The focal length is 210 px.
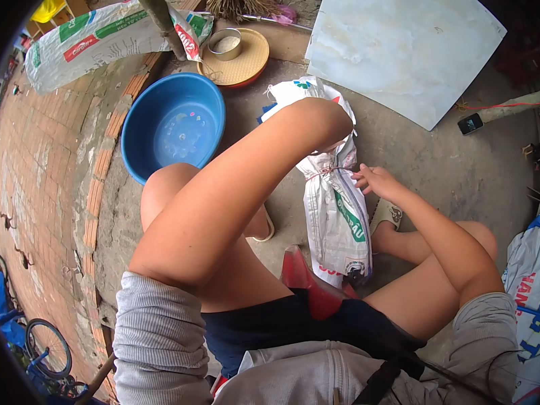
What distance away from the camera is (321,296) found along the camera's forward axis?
418 mm

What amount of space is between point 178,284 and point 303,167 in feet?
1.441

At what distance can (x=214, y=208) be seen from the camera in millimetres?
175

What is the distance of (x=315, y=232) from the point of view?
567 millimetres

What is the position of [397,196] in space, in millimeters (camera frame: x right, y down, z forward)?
(238, -11, 340)

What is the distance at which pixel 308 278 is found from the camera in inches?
17.82

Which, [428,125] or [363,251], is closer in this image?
[363,251]

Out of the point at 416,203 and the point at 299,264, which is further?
the point at 299,264

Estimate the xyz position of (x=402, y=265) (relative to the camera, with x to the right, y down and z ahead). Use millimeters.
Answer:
(530, 259, 691)

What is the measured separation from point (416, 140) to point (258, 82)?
2.281 feet

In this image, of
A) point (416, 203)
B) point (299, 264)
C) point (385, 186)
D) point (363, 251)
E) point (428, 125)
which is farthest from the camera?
point (428, 125)

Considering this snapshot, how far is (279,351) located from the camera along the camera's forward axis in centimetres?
25.2

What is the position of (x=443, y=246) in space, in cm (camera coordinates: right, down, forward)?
(27.3, 7.2, 24.0)

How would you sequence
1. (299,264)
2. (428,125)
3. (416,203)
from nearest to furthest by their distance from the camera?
1. (416,203)
2. (299,264)
3. (428,125)

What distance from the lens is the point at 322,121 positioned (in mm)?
183

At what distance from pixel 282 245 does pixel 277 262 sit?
0.221 ft

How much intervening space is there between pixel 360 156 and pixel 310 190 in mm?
314

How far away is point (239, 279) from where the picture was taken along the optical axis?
0.919ft

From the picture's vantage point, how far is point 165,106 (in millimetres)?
679

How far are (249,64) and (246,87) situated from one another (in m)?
0.116

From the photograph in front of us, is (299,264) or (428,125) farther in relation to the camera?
(428,125)

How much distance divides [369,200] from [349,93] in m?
0.431

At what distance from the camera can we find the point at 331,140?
20.0cm
